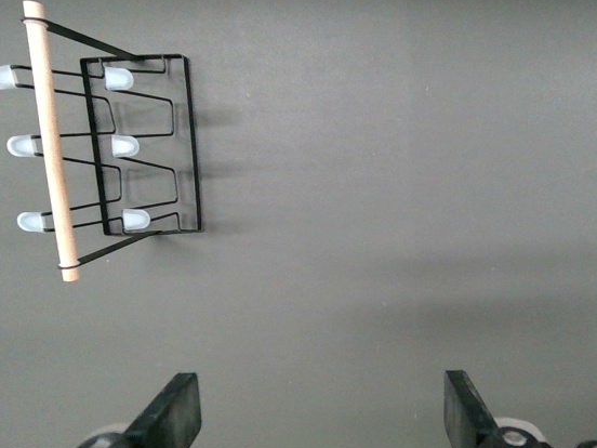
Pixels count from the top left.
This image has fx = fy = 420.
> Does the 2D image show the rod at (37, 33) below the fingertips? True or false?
False.
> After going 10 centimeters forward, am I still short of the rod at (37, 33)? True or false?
True.
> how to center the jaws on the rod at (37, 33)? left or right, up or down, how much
Left 26.0 centimeters, up 22.4 centimeters.
